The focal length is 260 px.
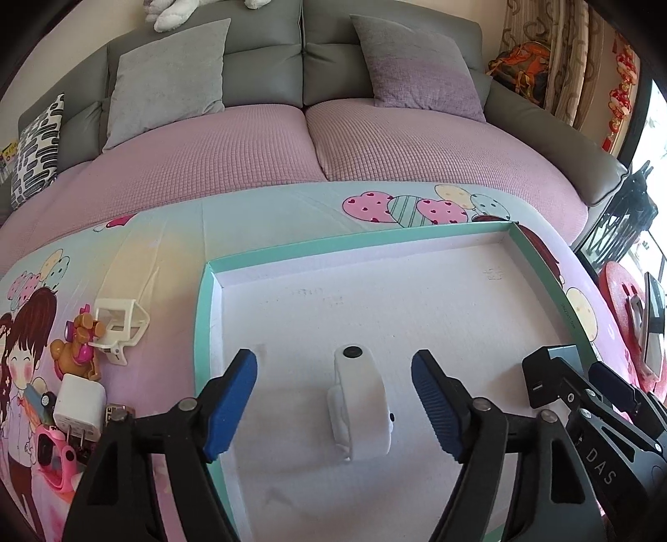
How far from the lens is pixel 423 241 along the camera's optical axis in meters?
0.208

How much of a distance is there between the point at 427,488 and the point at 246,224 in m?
0.266

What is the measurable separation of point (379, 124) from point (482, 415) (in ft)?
1.762

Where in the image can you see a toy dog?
(79, 348)

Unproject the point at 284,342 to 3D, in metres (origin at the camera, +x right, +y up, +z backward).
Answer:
(-0.032, -0.037, -0.167)

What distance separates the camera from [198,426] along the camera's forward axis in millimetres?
64

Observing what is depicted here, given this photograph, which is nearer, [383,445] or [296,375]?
[383,445]

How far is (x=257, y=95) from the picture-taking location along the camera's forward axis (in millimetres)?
597

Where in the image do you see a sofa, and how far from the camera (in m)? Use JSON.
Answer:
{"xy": [292, 159], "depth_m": 0.368}

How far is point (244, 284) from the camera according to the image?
191 millimetres

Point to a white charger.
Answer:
[79, 407]

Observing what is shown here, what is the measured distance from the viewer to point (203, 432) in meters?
0.062

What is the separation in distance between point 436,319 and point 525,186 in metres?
0.453

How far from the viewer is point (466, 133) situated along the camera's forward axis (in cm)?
47.4

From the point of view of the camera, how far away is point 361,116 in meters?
0.482

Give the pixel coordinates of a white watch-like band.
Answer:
(360, 407)

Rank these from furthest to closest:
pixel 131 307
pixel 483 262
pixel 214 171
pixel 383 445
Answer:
pixel 214 171 > pixel 483 262 > pixel 131 307 > pixel 383 445

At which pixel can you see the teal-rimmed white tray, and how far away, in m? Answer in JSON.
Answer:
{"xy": [202, 317], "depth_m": 0.148}

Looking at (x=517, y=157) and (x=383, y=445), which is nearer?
(x=383, y=445)

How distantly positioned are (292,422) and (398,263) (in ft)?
0.482

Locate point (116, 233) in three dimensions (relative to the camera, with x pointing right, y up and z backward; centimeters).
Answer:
(-27.3, 6.8, -23.3)

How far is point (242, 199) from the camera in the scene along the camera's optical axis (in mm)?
268
